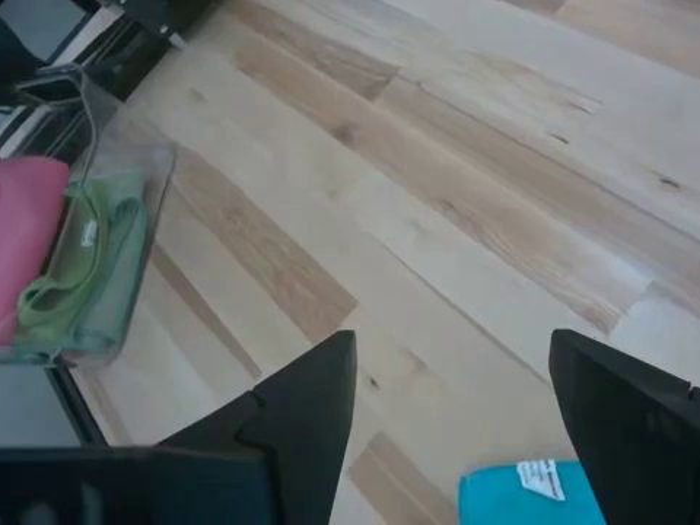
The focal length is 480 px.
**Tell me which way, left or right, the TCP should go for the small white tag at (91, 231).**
left

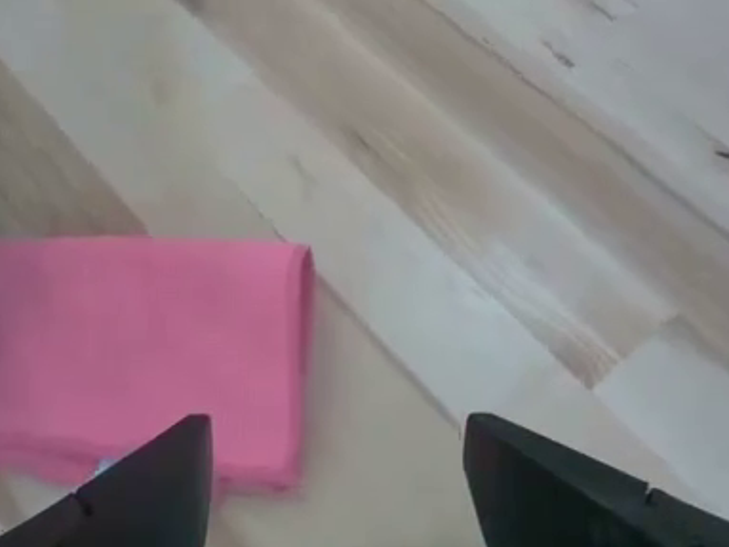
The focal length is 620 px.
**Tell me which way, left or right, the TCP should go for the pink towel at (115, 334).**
left

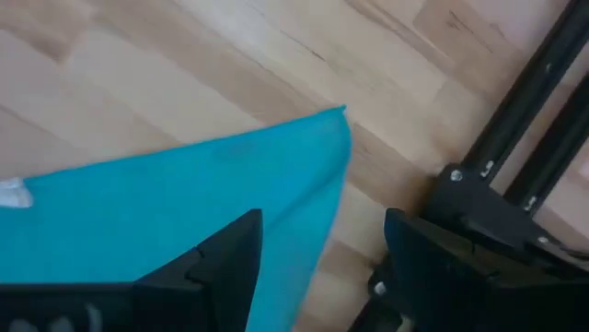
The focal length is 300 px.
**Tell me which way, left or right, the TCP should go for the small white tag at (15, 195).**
left

